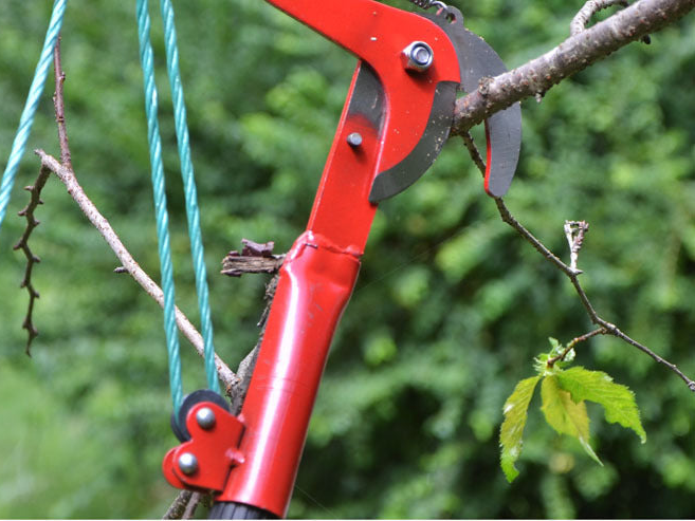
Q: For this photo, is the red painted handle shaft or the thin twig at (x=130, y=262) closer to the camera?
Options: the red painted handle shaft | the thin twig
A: the red painted handle shaft
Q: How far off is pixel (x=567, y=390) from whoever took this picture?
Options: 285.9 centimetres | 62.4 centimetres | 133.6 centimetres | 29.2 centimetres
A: 62.4 centimetres
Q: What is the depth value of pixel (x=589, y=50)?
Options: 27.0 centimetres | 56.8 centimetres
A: 56.8 centimetres
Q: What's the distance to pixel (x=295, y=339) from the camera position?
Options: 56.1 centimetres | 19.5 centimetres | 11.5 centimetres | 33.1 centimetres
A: 56.1 centimetres
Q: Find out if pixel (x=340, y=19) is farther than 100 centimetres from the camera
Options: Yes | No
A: No
